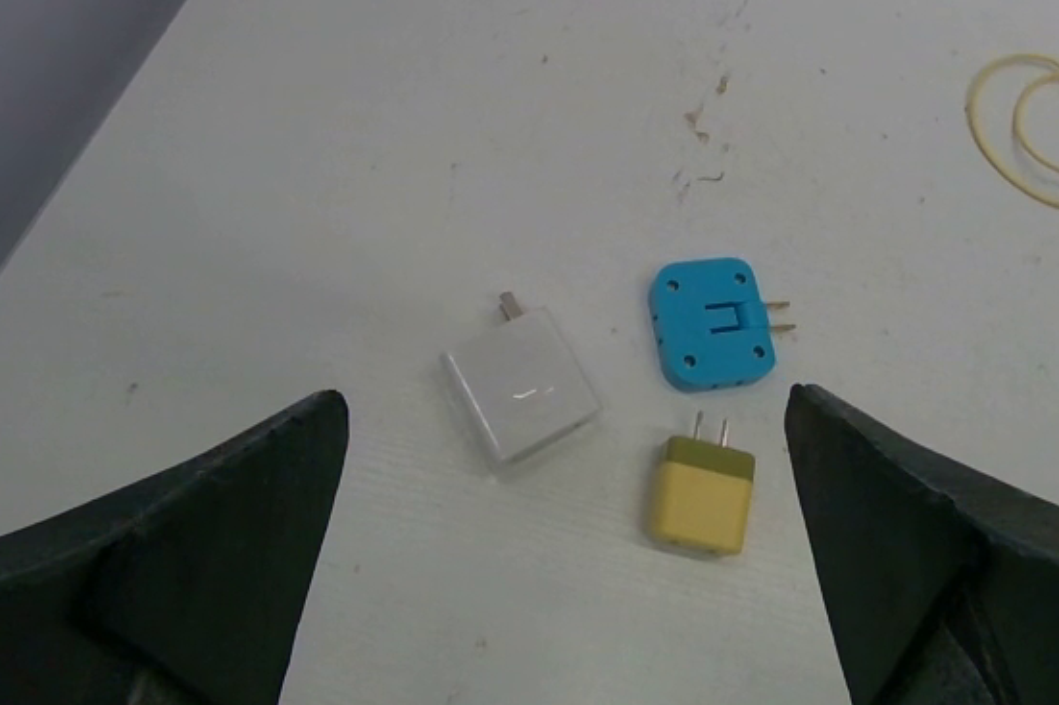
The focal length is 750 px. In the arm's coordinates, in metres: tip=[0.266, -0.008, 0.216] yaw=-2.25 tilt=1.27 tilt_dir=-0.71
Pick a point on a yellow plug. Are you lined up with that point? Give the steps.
Yellow plug: pixel (702, 485)
Spot straight below the gripper: (527, 520)
Offset right in the picture ≈ 0.074 m
Offset up in the picture ≈ 0.013 m
Picture right, in the arm's axes = (cos(yaw), sin(yaw)) = (cos(-2.25), sin(-2.25)) = (-0.628, -0.778)
Picture up, in the arm's axes = (-sin(yaw), cos(yaw)) = (0.778, -0.628)
Move = offset right · picture right + offset up · picture up = 0.074 · (-0.628, -0.778) + 0.013 · (0.778, -0.628) = (-0.036, -0.066) m
Target = tip + move = (0.266, -0.008) + (-0.036, -0.066) = (0.230, -0.074) m
Distance to move = √((-0.036)² + (-0.066)²) = 0.075 m
Lined up (within 0.02 m)? 0.075 ≥ 0.02, so no
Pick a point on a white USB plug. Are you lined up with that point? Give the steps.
White USB plug: pixel (523, 385)
Spot straight below the gripper: (527, 520)
Offset right in the picture ≈ -0.006 m
Offset up in the picture ≈ 0.055 m
Picture right, in the arm's axes = (cos(yaw), sin(yaw)) = (cos(-2.25), sin(-2.25)) = (-0.628, -0.778)
Picture up, in the arm's axes = (-sin(yaw), cos(yaw)) = (0.778, -0.628)
Move = offset right · picture right + offset up · picture up = -0.006 · (-0.628, -0.778) + 0.055 · (0.778, -0.628) = (0.047, -0.030) m
Target = tip + move = (0.266, -0.008) + (0.047, -0.030) = (0.313, -0.038) m
Distance to move = √(0.047² + (-0.030)²) = 0.056 m
Lined up (within 0.02 m)? 0.056 ≥ 0.02, so no
